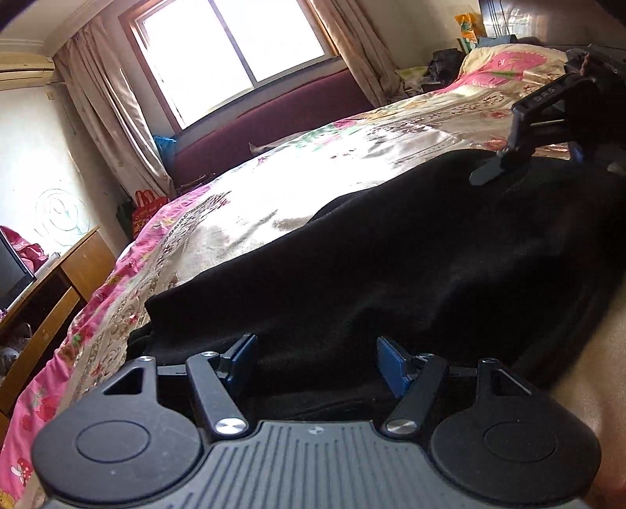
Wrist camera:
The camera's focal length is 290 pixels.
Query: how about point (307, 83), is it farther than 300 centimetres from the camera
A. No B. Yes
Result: A.
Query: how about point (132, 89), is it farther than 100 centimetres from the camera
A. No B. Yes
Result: B.
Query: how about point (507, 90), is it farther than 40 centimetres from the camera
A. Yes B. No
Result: A.
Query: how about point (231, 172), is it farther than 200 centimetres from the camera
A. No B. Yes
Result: A.
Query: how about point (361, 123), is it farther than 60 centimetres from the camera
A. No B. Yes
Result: B.
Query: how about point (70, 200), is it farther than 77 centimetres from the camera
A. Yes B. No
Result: A.
